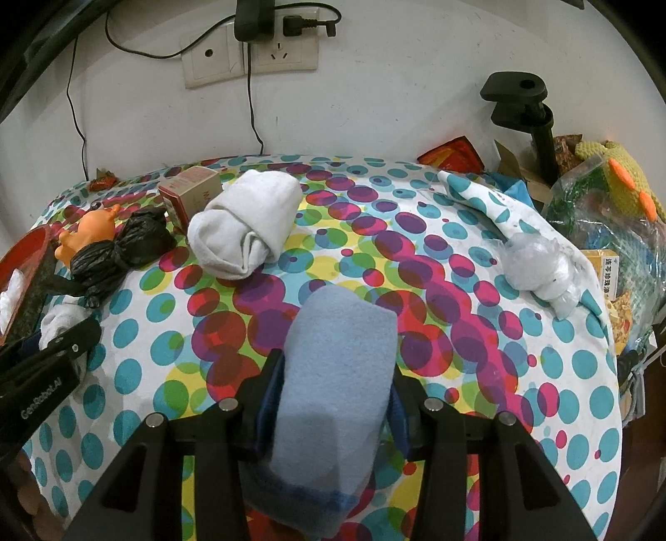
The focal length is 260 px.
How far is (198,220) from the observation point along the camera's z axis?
0.433ft

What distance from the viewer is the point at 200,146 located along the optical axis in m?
0.285

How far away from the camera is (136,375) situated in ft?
0.380

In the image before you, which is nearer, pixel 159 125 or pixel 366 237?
pixel 366 237

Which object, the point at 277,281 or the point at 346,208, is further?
the point at 346,208

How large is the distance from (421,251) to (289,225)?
98mm

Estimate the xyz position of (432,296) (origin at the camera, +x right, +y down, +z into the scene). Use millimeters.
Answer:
(66, 5, 154)

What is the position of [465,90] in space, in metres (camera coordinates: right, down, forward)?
(0.164, -0.237, 0.204)

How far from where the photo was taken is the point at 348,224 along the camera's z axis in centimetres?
20.1

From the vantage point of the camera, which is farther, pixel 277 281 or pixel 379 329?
pixel 277 281

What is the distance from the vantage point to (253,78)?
21.6cm

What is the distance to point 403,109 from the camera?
0.789 ft

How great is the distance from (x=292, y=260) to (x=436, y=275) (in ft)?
0.329

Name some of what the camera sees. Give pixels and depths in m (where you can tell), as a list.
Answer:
- knitted toy (611, 174)
- black clamp post (524, 112)
- folded light-blue cloth (337, 383): 0.083 m

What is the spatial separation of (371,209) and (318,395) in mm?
175

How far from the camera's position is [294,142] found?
28.6cm

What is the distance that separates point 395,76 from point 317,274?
0.250m

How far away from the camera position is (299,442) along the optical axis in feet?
0.237
